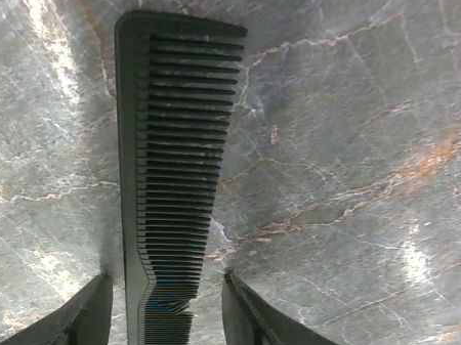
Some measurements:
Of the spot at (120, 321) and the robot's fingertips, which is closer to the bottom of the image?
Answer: the spot at (120, 321)
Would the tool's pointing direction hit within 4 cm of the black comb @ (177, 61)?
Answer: no
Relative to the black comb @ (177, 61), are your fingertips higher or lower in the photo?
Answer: lower
